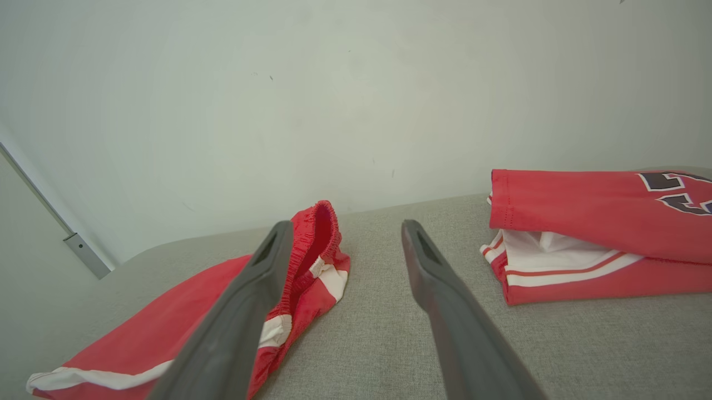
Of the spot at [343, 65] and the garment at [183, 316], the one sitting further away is the spot at [343, 65].
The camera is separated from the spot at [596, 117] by 422 millimetres.
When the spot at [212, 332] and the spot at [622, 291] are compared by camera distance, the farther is the spot at [622, 291].
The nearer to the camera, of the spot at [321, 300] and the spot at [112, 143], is the spot at [321, 300].
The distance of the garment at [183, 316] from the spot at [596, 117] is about 626 millimetres.
